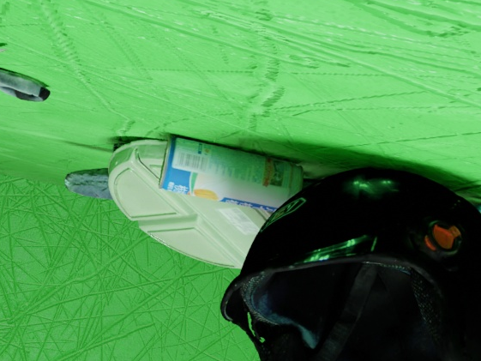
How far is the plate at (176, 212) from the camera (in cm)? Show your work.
Opposite edges: (111, 155), (246, 253)
True span ≈ 18.9 cm
Span in pixels = sqrt((246 - 111)^2 + (253 - 155)^2) = 167 px
Focal length ≈ 790 px
Depth = focal length * true span / span in pixels = 790 * 18.9 / 167 = 89.4 cm
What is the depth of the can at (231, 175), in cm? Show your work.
Opposite edges: (164, 160), (300, 190)
True span ≈ 13.6 cm
Span in pixels = sqrt((300 - 164)^2 + (190 - 160)^2) = 139 px
Depth = focal length * true span / span in pixels = 790 * 13.6 / 139 = 77.3 cm
